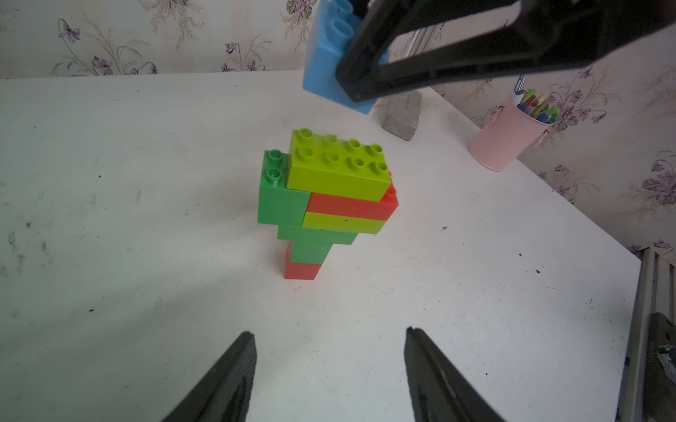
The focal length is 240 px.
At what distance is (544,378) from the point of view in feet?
0.902

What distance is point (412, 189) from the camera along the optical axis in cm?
40.3

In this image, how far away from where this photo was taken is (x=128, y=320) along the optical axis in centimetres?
19.6

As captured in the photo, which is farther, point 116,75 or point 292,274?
point 116,75

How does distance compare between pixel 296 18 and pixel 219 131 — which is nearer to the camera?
pixel 219 131

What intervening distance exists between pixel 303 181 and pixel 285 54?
19.81 inches

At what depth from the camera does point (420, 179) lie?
424 millimetres

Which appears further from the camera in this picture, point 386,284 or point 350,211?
point 386,284

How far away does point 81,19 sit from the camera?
0.315 metres

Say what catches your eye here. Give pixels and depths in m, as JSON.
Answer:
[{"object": "tabletop", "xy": [146, 183], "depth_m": 0.269}, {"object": "red block", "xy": [321, 197], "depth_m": 0.135}]

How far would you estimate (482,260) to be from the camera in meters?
0.354

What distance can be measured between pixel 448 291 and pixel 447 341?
6.0cm

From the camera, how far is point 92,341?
0.182m

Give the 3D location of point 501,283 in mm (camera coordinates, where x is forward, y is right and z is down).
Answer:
(339, 239, 102)

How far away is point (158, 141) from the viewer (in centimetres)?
30.7

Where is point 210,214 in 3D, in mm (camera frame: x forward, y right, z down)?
(270, -141, 7)

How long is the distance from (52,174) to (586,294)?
727 mm

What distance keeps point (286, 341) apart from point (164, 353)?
0.096 metres
